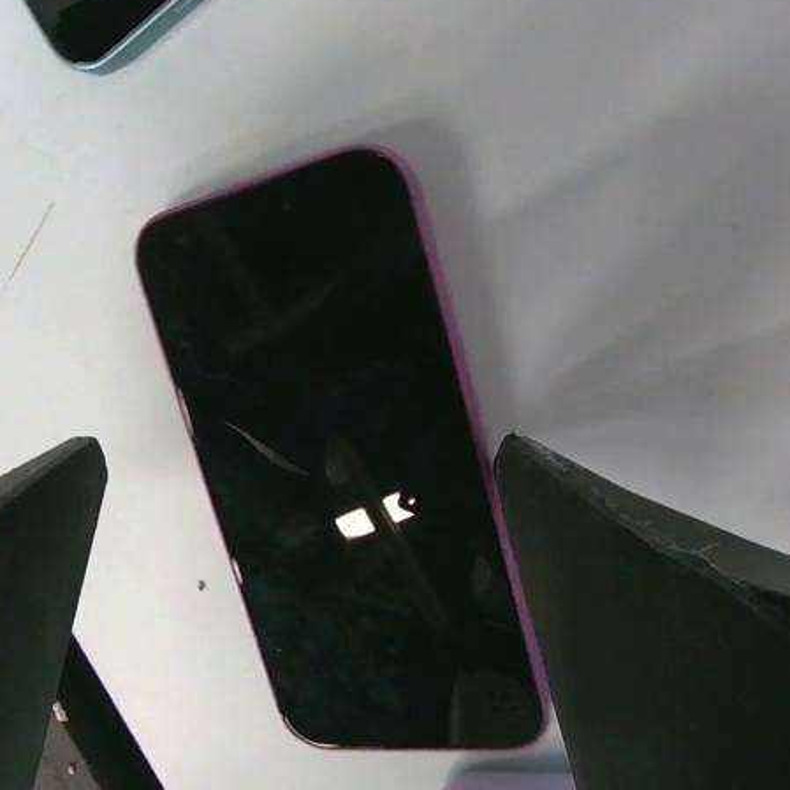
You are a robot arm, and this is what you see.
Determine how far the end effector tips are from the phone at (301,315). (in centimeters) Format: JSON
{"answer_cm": 3}
